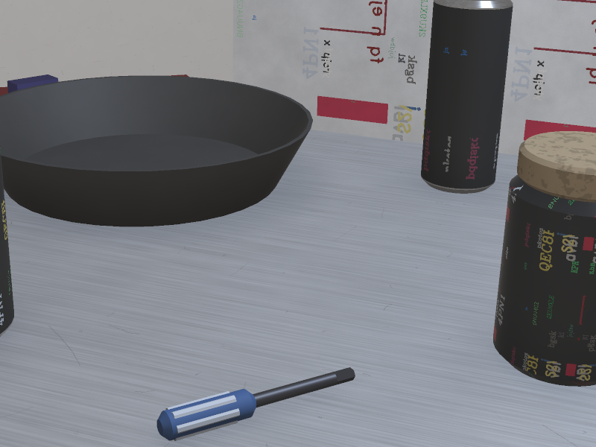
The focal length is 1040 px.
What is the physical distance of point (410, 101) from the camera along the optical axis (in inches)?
45.51

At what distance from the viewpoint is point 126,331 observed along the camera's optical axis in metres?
0.523

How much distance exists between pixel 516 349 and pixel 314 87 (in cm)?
74.1

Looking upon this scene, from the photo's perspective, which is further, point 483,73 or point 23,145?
point 23,145

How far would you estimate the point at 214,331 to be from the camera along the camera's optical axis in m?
0.525

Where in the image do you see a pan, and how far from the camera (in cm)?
(146, 141), 80.8 cm

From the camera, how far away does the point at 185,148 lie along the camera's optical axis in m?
0.793

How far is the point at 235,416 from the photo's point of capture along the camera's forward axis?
1.440ft

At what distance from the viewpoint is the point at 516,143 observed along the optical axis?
44.57 inches

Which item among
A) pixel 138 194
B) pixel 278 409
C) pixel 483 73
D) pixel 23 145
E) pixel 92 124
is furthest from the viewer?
pixel 92 124

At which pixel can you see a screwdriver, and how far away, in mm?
(236, 406), 440 mm

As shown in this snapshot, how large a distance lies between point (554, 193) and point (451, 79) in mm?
258

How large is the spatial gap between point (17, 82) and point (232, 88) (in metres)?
1.394

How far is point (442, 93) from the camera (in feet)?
2.307

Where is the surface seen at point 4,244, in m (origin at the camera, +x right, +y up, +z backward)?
(-0.142, -0.010, -0.501)

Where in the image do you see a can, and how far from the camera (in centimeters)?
[465, 94], 69.6 centimeters

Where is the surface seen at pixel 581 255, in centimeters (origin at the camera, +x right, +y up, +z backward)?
(12.4, -1.4, -45.3)

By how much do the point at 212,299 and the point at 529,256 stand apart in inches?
7.03

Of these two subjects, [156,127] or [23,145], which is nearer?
[23,145]

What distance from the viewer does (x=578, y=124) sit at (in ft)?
3.617
